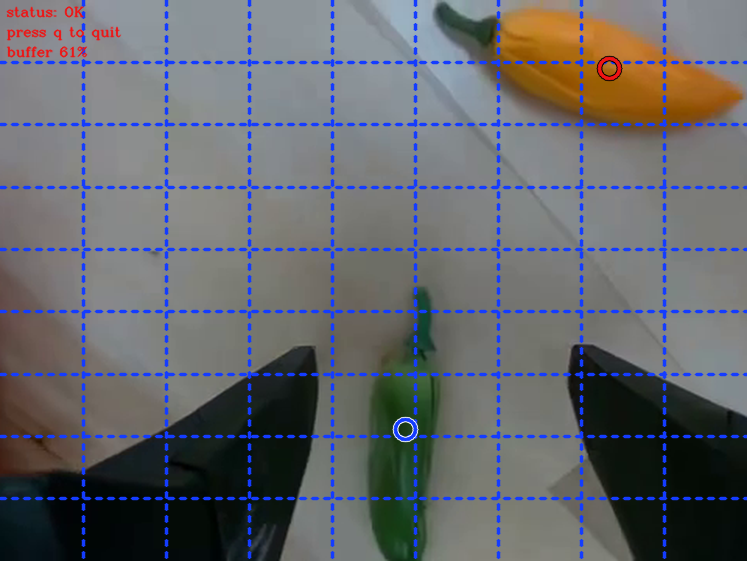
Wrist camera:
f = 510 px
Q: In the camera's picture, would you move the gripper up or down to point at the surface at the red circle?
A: up
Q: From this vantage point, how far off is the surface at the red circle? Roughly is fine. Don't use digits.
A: ten centimetres
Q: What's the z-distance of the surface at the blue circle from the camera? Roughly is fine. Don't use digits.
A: eleven centimetres
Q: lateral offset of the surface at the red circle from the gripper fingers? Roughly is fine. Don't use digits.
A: right three centimetres
